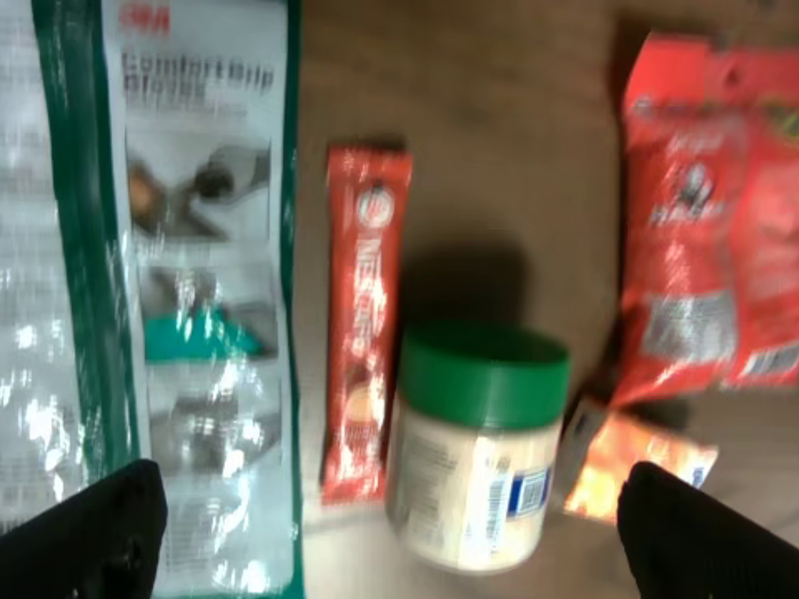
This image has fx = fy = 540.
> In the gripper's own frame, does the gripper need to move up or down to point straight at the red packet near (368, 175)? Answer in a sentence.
In the tool frame, pointing straight at the red packet near (368, 175) requires the gripper to move up.
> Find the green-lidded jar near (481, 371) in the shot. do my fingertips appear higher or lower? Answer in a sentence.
The fingertips are lower in the shot.
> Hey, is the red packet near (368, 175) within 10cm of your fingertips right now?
Nope
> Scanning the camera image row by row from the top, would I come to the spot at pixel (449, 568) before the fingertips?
Nope.
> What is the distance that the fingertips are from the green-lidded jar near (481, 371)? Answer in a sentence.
The separation between the fingertips and the green-lidded jar near (481, 371) measures 9.5cm.
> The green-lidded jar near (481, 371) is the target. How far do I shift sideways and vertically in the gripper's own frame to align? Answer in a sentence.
Aligning the claw with the green-lidded jar near (481, 371) in the gripper's frame takes 3.2cm right and 3.1cm down.
